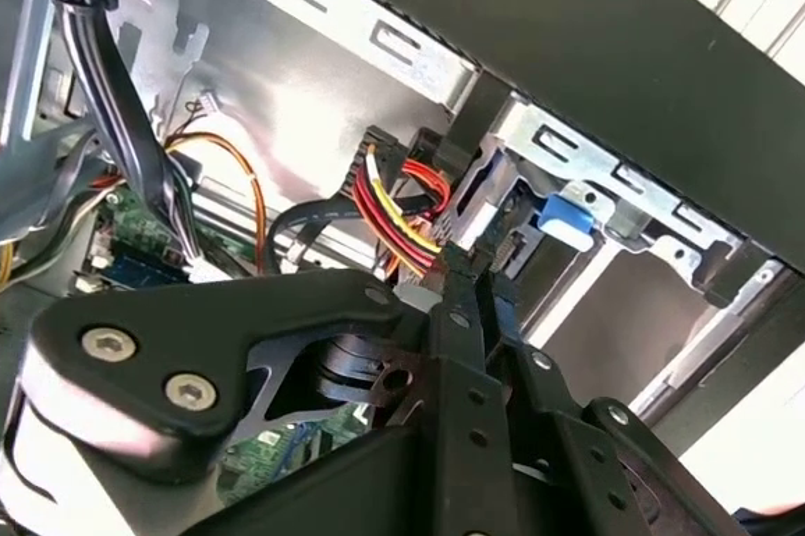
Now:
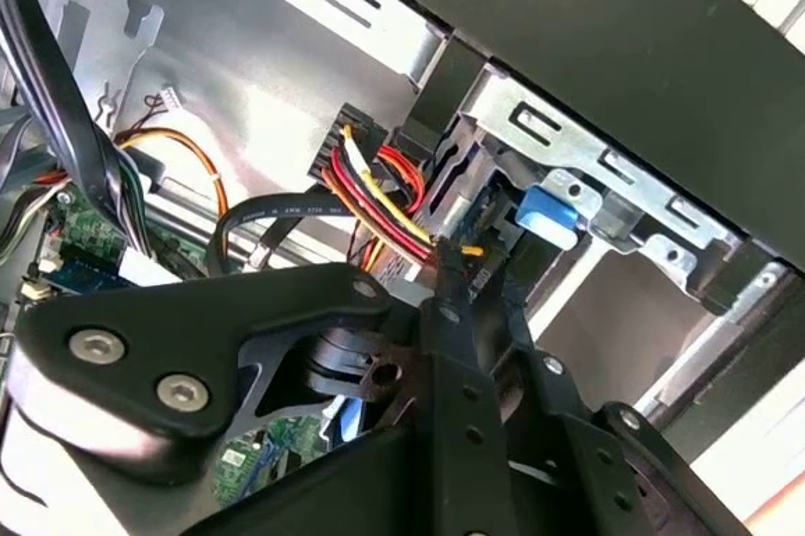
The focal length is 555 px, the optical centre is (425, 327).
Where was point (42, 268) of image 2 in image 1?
[95, 263]
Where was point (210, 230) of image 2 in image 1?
[249, 227]
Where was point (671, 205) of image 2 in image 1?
[677, 211]
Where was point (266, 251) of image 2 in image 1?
[303, 247]
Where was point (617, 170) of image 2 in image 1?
[628, 182]
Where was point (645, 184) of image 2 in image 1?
[653, 193]
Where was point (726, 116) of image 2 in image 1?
[725, 134]
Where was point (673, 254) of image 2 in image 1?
[680, 252]
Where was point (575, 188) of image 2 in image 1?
[591, 196]
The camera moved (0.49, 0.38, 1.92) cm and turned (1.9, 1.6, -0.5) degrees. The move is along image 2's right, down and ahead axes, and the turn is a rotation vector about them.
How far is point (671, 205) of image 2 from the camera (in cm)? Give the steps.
Match in image 1: (677, 211)
Lens distortion: small
Corrected for the turn = (677, 211) rotated by (-1.9, -1.6, 0.5) degrees = (658, 233)
Parallax in y = 233 - 205 = 28 px
Pixels from centre = 233 - 327 = -94 px
Depth = (focal length · move down - pixels from centre · move ahead) / parallax = (555 · 0.38 - (-94) · 1.92) / 28 = (210.9 - (-180.48)) / 28 = 391.38 / 28 = 14.0 cm
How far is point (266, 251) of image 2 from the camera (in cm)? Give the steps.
Match in image 1: (303, 247)
Lens distortion: small
Corrected for the turn = (303, 247) rotated by (-1.9, -1.6, 0.5) degrees = (288, 264)
Parallax in x = 288 - 266 = 22 px
Pixels from centre = 288 - 425 = -137 px
Depth = (focal length · move right - pixels from centre · move ahead) / parallax = (555 · 0.49 - (-137) · 1.92) / 22 = (271.95 - (-263.04)) / 22 = 534.99 / 22 = 24.3 cm
